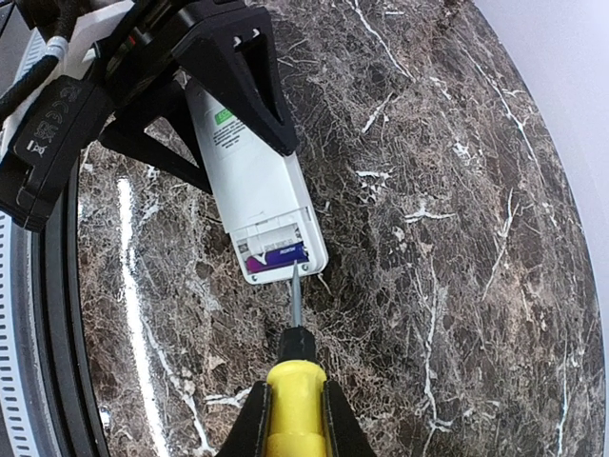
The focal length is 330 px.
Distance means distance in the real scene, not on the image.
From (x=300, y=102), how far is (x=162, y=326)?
0.279 m

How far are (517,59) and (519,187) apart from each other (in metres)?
0.321

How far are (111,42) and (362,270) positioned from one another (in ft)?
0.918

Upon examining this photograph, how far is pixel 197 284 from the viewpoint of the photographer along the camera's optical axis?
287mm

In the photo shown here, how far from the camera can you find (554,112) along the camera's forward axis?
1.438 ft

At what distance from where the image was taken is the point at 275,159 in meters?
0.164

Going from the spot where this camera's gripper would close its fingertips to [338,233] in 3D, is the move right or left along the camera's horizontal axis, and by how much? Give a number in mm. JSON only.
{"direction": "right", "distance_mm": 42}

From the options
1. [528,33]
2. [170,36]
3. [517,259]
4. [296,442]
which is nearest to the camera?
[296,442]

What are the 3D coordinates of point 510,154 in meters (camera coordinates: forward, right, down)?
(0.399, 0.315, -0.109)

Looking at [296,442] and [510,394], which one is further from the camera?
[510,394]

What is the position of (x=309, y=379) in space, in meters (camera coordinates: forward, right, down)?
(0.081, 0.004, 0.040)

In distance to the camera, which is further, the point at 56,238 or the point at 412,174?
the point at 412,174

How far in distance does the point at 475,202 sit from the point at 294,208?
300mm

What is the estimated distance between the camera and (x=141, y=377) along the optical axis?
0.837ft

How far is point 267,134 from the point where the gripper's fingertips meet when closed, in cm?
11.1

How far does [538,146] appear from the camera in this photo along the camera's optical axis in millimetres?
420

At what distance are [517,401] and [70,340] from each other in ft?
1.671

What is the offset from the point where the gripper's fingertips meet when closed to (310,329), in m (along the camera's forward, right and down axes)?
(0.200, 0.014, 0.041)

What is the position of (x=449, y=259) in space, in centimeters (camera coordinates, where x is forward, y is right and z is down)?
(33.6, 17.2, 3.3)

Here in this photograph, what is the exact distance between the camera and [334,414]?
7.0 centimetres

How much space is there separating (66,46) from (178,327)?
24.8cm

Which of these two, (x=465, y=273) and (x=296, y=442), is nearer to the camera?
(x=296, y=442)

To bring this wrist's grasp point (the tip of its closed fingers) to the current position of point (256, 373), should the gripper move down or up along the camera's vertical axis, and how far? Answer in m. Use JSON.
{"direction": "down", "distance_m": 0.079}

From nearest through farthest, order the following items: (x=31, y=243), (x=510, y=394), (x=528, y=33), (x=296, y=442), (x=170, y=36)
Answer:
(x=296, y=442) → (x=170, y=36) → (x=31, y=243) → (x=510, y=394) → (x=528, y=33)

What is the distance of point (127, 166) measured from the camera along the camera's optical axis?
0.996ft

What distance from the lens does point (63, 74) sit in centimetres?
8.8

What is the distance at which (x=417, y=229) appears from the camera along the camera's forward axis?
1.110 feet
